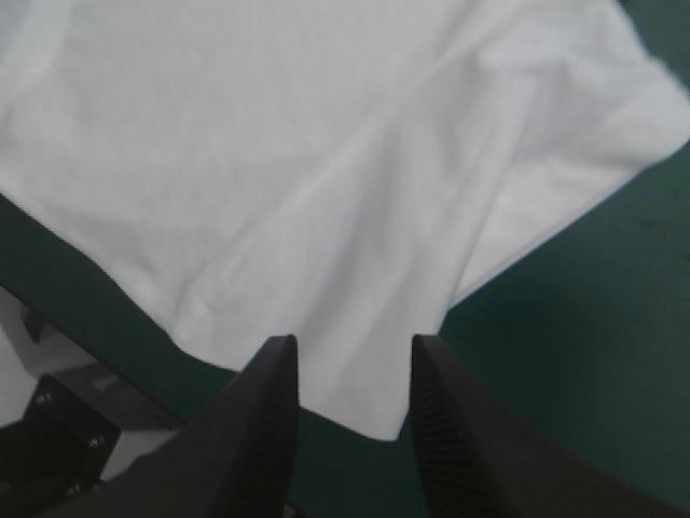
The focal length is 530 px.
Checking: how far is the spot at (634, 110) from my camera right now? 7.8 inches
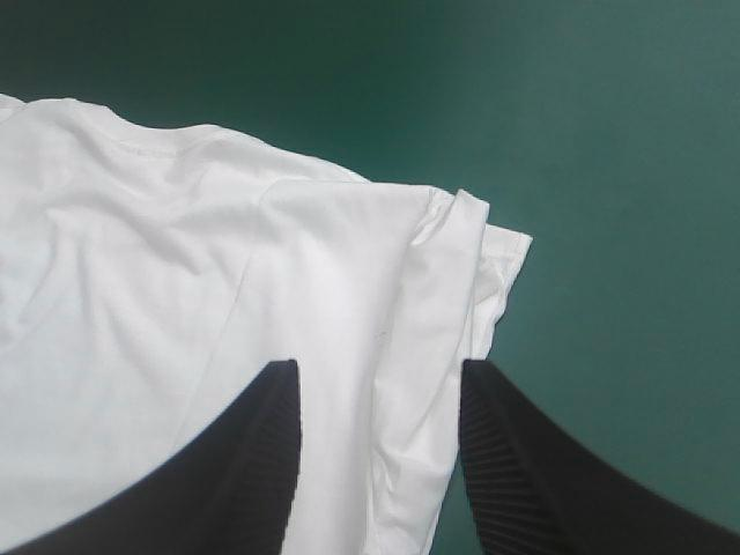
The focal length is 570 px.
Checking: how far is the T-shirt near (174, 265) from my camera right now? 16.4 inches
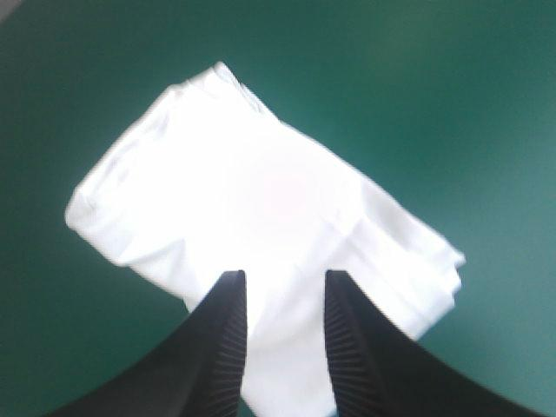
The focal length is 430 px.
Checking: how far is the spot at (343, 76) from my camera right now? 14.0 inches
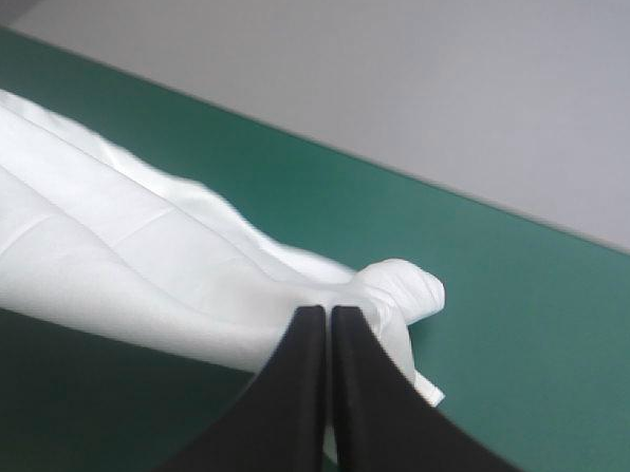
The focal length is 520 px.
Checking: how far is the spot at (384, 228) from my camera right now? 18.6 inches
